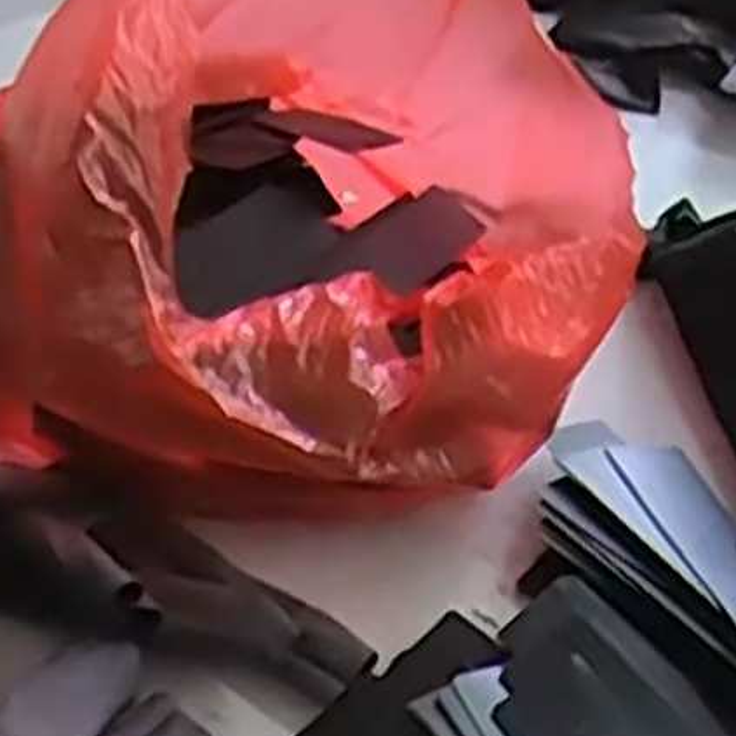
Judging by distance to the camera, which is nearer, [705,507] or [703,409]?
[705,507]

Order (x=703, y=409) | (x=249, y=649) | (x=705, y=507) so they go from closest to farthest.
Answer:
(x=249, y=649) < (x=705, y=507) < (x=703, y=409)

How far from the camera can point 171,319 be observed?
26.16 inches

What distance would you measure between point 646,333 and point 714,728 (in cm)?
29.6

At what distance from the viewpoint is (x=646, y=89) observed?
3.354ft

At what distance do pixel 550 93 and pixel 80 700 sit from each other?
1.370 ft

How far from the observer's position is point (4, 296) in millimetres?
701

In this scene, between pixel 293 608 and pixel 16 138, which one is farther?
pixel 16 138

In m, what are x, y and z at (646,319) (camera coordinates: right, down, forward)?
(0.165, -0.029, 0.820)

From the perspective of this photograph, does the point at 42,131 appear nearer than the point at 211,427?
No

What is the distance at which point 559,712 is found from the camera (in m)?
0.567

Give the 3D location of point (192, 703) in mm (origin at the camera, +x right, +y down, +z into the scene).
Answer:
(-75, 143, 603)

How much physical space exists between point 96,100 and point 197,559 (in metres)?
0.219

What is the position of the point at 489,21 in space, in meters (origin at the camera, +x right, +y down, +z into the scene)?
(0.070, -0.198, 0.795)

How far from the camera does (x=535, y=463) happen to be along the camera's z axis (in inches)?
27.45

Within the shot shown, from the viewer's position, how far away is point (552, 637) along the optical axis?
1.948 ft

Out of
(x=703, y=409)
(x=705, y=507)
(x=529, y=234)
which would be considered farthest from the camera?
(x=529, y=234)

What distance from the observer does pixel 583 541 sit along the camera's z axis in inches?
25.69

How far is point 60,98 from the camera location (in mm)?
684

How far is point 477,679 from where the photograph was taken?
590mm

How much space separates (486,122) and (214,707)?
0.391m

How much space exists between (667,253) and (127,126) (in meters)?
0.334

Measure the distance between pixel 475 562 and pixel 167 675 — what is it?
6.28 inches
